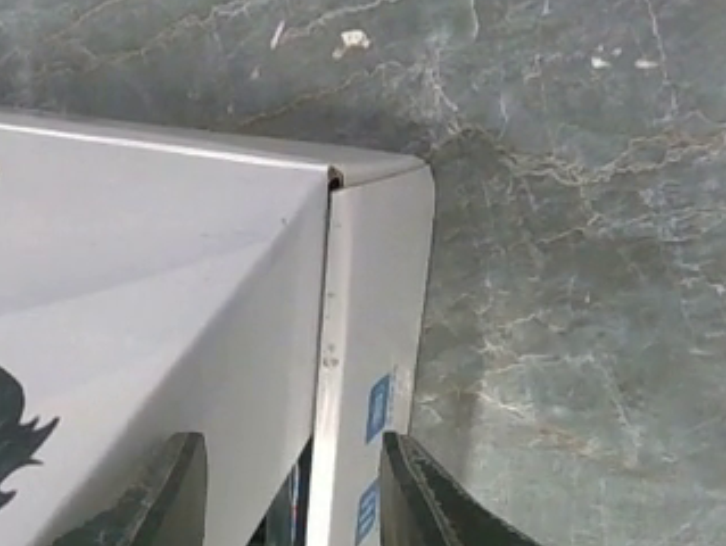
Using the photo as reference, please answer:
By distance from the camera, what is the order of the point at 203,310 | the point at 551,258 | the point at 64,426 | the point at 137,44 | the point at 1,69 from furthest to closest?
the point at 1,69 > the point at 137,44 > the point at 551,258 > the point at 203,310 > the point at 64,426

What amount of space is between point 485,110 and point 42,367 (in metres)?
0.14

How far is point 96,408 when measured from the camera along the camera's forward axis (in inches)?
5.31

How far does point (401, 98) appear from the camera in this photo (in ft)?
0.80

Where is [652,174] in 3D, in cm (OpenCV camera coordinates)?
(7.0, -2.4, 22.2)

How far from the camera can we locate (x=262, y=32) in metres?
0.25

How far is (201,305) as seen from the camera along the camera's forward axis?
0.15 m

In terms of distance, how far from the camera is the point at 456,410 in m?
0.25

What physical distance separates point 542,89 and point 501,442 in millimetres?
96

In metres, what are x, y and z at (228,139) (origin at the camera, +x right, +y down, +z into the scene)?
(-0.033, -0.032, 0.217)

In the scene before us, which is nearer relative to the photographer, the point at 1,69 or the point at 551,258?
the point at 551,258

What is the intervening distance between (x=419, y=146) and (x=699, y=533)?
0.12 metres

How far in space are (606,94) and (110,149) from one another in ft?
0.39

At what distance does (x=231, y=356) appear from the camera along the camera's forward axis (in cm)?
15.9

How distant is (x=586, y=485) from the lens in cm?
24.3

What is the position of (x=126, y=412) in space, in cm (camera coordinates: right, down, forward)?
(-3.6, 2.1, 13.3)

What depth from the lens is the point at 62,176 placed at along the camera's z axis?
198mm

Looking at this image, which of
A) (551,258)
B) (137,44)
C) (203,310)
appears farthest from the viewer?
(137,44)

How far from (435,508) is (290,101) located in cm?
16.9

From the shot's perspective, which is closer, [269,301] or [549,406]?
[269,301]

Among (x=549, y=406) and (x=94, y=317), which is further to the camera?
(x=549, y=406)

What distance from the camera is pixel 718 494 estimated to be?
0.755 feet
